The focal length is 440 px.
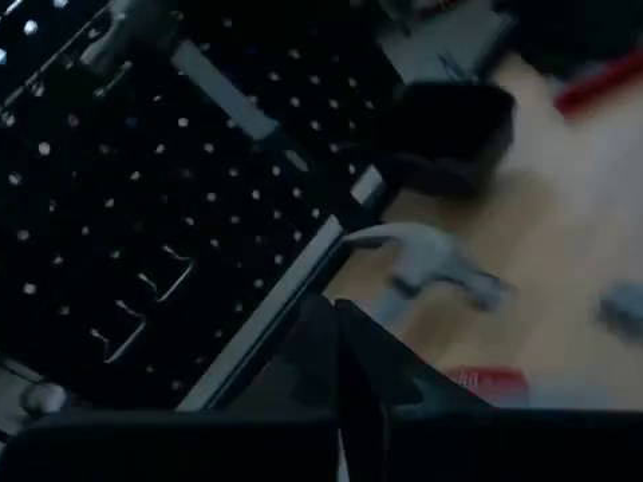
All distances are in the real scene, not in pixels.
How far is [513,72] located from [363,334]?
0.528 meters

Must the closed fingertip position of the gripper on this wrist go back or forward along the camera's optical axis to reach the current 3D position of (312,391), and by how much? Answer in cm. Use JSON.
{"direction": "back", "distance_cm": 4.8}

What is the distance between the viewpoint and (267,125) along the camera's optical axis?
337 millimetres

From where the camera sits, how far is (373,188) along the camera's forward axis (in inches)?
19.42

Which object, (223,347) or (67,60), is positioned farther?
(223,347)

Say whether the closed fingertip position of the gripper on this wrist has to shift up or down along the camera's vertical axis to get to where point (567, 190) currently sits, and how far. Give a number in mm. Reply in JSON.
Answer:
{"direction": "up", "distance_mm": 59}

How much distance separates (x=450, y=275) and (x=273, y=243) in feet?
0.625

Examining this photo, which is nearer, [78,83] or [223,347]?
[78,83]

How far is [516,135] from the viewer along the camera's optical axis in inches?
17.18

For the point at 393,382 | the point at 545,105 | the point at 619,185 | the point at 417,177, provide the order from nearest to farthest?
the point at 393,382 → the point at 619,185 → the point at 417,177 → the point at 545,105

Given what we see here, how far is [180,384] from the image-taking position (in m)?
0.415

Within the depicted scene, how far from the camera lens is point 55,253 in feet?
1.129

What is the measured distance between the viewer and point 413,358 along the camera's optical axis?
7.5 centimetres

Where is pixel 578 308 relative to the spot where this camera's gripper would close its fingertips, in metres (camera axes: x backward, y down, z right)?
(-0.172, 0.022, 0.158)

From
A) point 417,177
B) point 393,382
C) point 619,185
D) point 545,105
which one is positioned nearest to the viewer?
point 393,382

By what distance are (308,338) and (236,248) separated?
0.355 meters

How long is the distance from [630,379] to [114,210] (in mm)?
378

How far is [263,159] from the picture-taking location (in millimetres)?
429

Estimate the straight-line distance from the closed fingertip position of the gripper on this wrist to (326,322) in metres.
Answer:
0.020

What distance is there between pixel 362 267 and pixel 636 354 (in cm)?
24.4

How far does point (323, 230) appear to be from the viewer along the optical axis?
1.551ft

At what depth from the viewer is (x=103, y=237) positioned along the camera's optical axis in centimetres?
36.2

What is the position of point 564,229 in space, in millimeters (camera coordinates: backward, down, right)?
(-329, -8, 177)

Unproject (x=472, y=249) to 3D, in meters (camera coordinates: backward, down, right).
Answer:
(-0.372, 0.007, 0.125)

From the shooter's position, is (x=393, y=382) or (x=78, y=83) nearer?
(x=393, y=382)

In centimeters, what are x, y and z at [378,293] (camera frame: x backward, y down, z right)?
(-40.8, 4.9, 5.2)

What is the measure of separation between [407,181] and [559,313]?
6.88 inches
